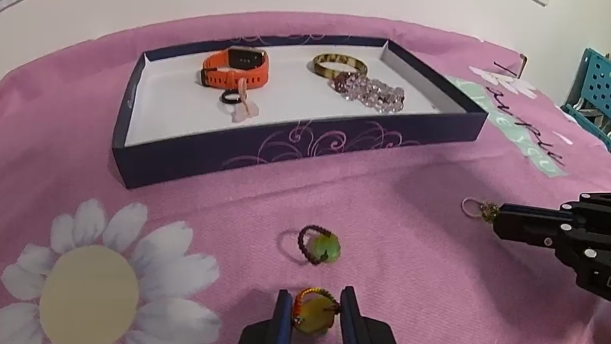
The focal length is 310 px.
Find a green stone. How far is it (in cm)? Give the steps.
Pixel: (324, 249)
Edge pixels: (309, 249), (340, 247)
Size in pixels = √((340 - 309)² + (249 - 247)²) = 31 px
Actual size ≈ 1.6 cm
Depth = focal length × actual size / size in pixels = 310 × 1.6 / 31 = 16.0 cm
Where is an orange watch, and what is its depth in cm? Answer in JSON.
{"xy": [229, 59], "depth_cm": 29.3}
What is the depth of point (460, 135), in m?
0.251
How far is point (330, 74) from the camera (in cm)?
29.8
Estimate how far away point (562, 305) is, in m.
0.150
